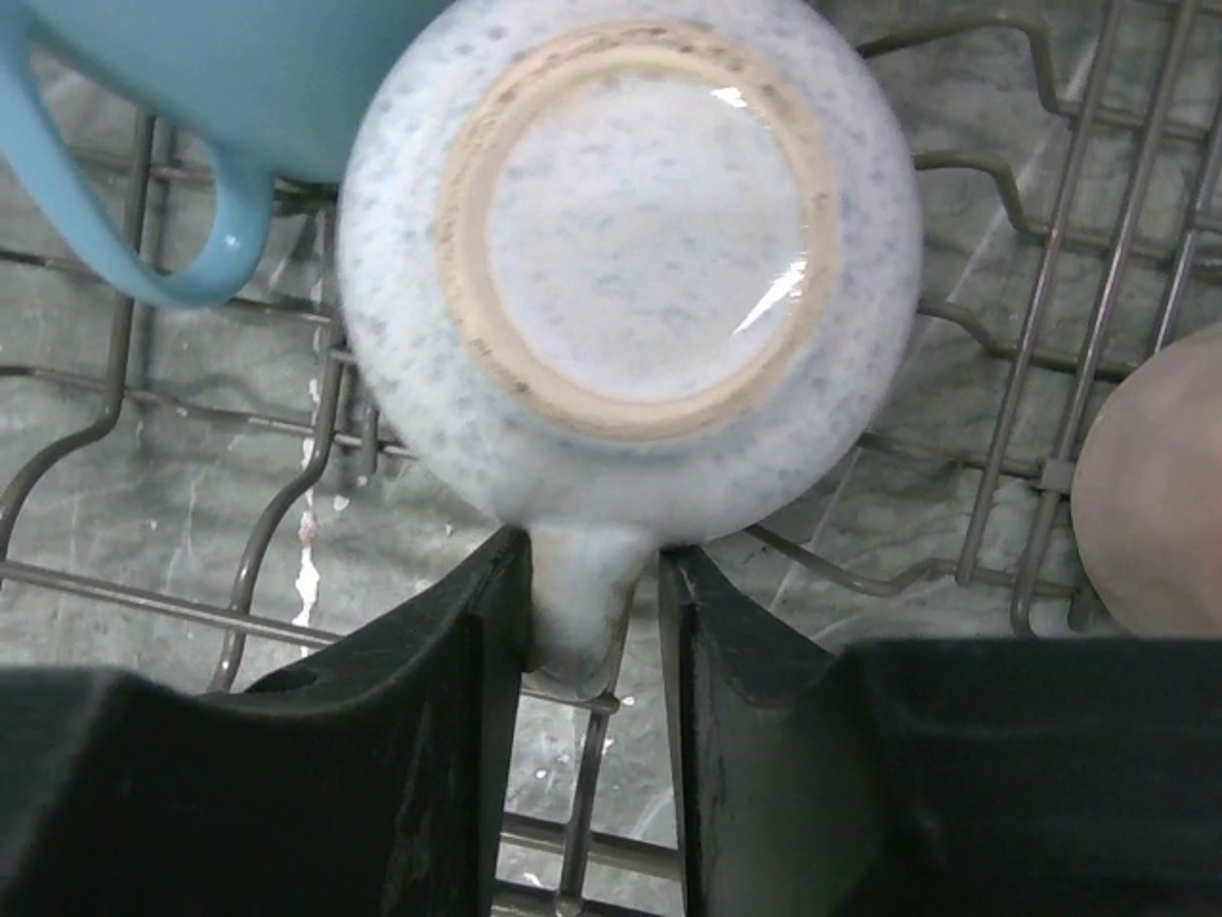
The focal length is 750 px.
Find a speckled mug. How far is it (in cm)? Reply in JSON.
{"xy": [631, 218], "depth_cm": 11.2}
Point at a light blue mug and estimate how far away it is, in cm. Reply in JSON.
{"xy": [273, 81], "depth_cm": 12.5}
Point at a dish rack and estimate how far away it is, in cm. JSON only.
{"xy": [1190, 258], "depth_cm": 18.6}
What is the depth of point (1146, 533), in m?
0.168
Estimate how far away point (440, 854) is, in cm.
8.6
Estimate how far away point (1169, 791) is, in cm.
3.0
